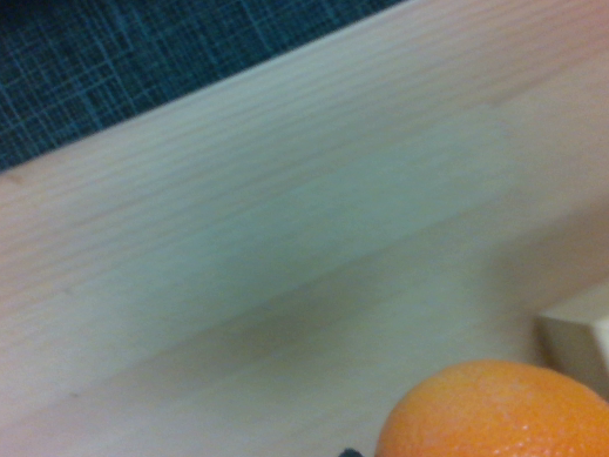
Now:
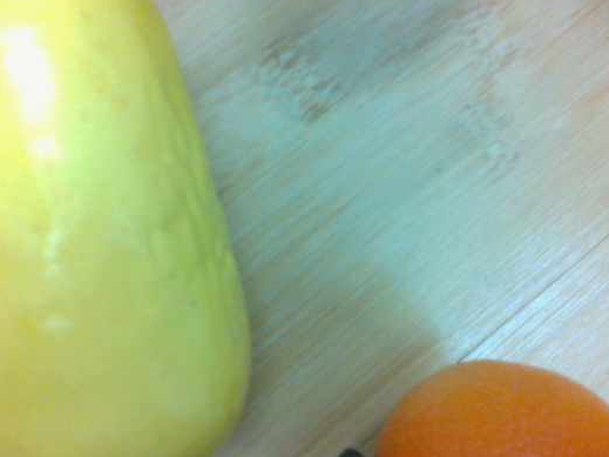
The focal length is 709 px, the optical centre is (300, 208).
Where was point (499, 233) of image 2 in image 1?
out of view
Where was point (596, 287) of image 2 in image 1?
out of view
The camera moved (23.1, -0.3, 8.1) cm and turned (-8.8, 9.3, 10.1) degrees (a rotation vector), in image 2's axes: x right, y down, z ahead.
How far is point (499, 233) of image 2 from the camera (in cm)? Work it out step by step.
Same point in image 1: out of view, so can't triangulate
Estimated depth ≈ 15.4 cm
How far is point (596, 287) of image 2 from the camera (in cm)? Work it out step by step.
Same point in image 1: out of view, so can't triangulate
Estimated depth ≈ 15.8 cm
